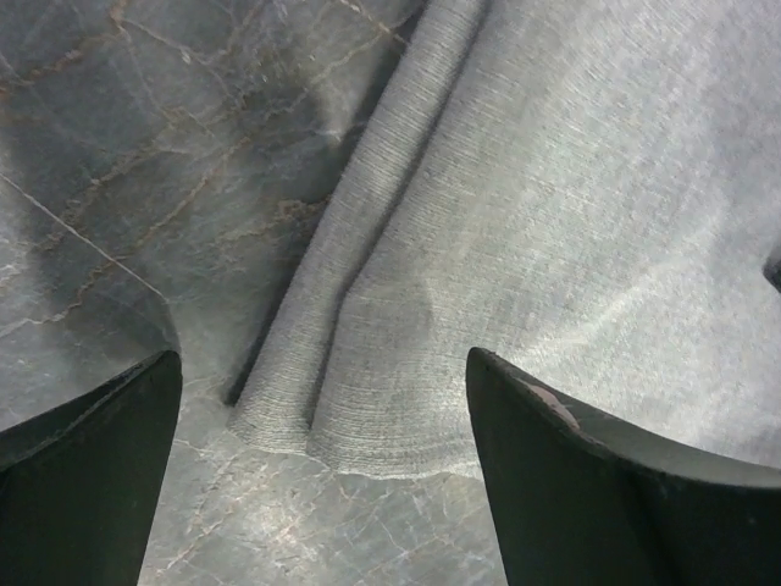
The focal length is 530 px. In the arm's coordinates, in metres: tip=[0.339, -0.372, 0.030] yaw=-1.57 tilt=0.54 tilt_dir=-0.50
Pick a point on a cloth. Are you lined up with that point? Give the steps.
Cloth: pixel (587, 177)
Going straight down, the gripper lands at: (310, 340)
Gap right in the picture ≈ 0.091 m
Gap up in the picture ≈ 0.044 m
Picture right, in the arm's axes = (cos(yaw), sin(yaw)) = (cos(-1.57), sin(-1.57)) = (0.001, -1.000)
Picture up, in the arm's axes = (-sin(yaw), cos(yaw)) = (1.000, 0.001)
Move = gap right · picture right + gap up · picture up = 0.091 · (0.001, -1.000) + 0.044 · (1.000, 0.001) = (0.044, -0.091) m
Goal = tip + move = (0.339, -0.372) + (0.044, -0.091) = (0.383, -0.463) m
Distance to move = √(0.044² + (-0.091)²) = 0.101 m
Lined up (within 0.02 m)? 0.101 ≥ 0.02, so no
